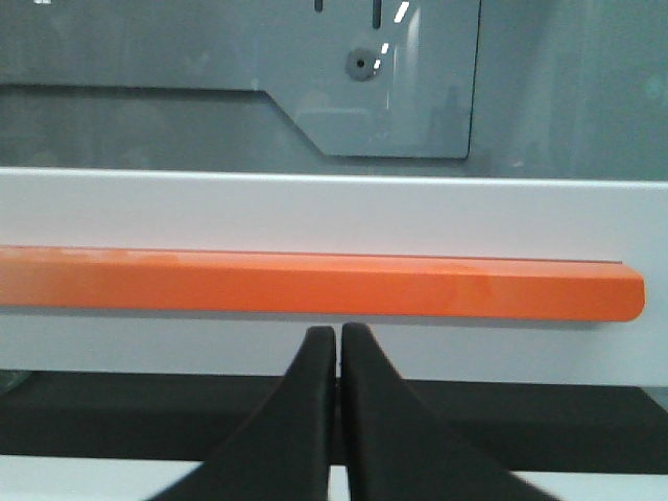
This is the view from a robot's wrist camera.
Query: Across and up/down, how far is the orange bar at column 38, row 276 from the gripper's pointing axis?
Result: 13.0 cm to the left / 3.0 cm down
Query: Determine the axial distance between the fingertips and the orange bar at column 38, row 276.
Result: 11.1 cm
